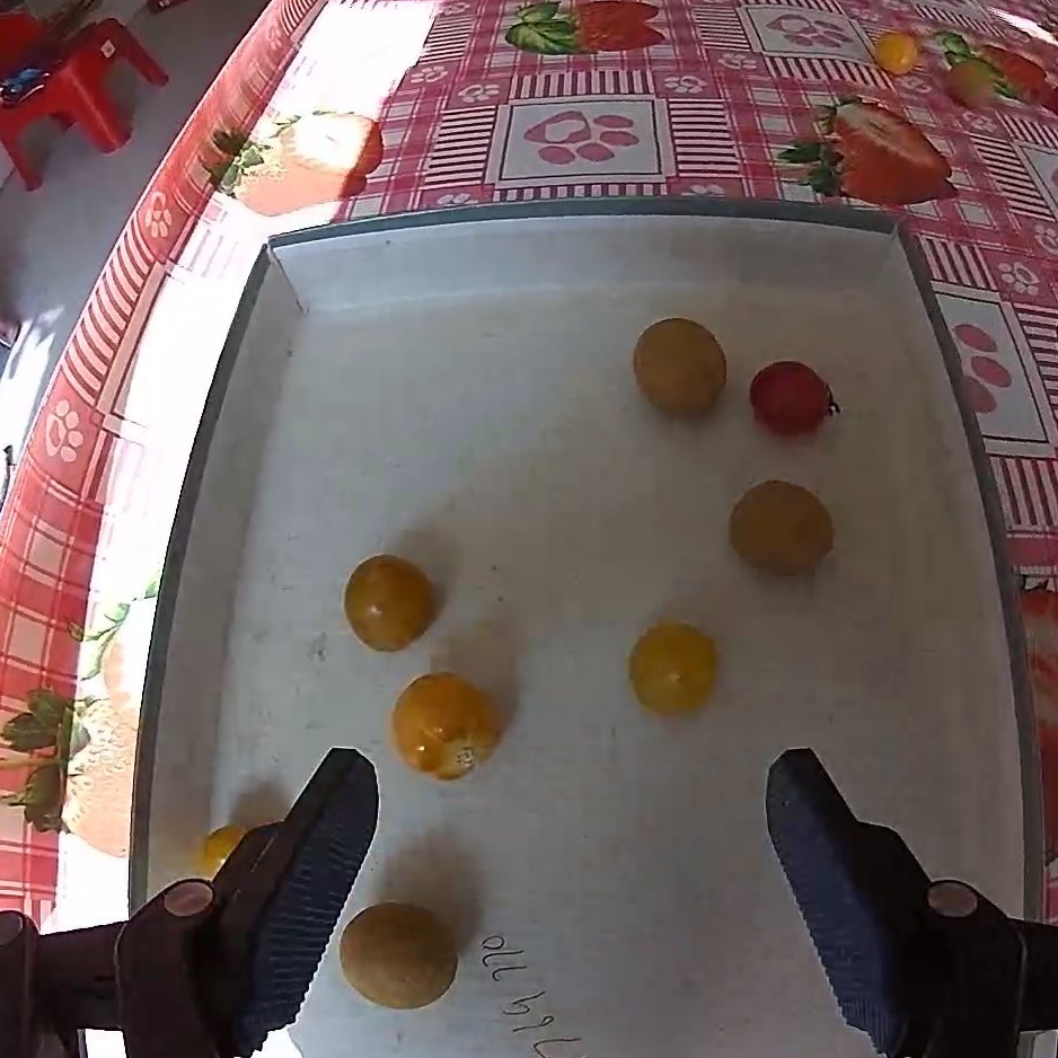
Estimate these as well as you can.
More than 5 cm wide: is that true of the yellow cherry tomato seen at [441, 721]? no
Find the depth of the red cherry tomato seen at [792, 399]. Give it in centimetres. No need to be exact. 18 cm
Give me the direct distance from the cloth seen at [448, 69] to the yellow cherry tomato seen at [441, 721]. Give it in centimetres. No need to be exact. 33 cm
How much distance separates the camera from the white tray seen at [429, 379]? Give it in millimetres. 211 mm
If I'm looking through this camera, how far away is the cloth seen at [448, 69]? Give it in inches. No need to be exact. 11 in
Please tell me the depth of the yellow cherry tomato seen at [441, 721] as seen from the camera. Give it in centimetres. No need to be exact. 15 cm
